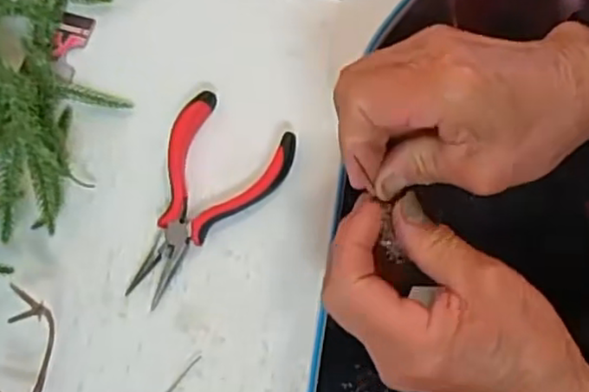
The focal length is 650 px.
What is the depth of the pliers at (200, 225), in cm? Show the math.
Opposite edges: (126, 294), (294, 135)
Physical size parallel to the image plane ≈ 13.6 cm
Size in pixels = √((294 - 126)² + (294 - 135)²) = 231 px
Distance from the camera = focal length · physical size / size in pixels = 650 · 13.6 / 231 = 38.3 cm
